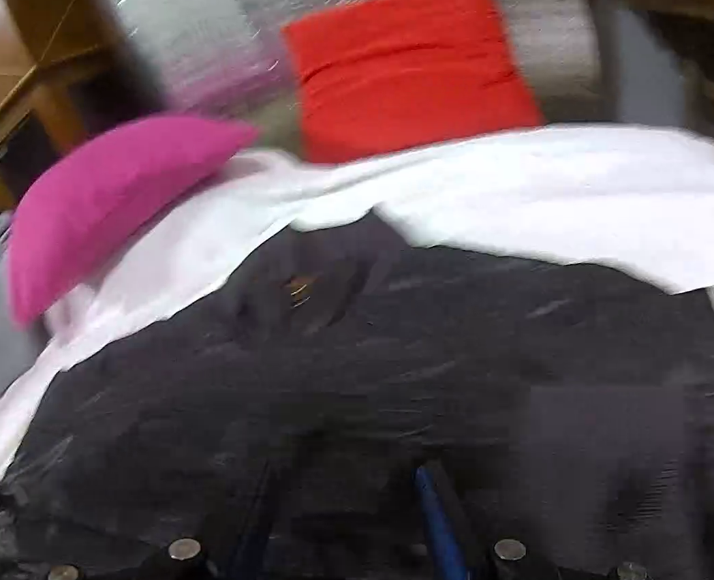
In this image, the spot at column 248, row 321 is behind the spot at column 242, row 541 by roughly 238mm.
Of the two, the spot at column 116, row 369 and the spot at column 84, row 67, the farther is the spot at column 84, row 67.
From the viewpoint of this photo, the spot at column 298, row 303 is 303mm away.
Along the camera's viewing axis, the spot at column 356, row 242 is 349mm out.
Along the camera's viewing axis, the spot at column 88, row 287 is 547mm out.
